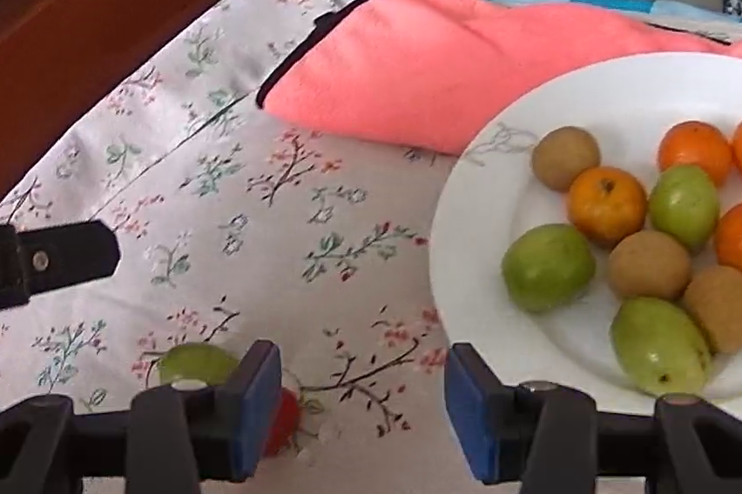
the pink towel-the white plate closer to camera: the white plate
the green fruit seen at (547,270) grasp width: 3.3 centimeters
